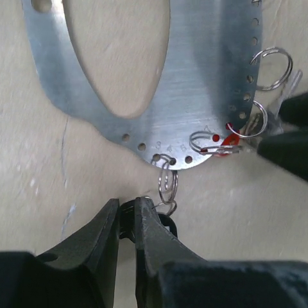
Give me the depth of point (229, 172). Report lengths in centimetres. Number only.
16.0
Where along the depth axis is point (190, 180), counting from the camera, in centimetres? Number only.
15.6
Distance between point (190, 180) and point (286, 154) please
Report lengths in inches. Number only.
2.1
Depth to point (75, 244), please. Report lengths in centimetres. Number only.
8.1
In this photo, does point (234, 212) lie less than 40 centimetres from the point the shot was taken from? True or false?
True.
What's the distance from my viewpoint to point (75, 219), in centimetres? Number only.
14.7
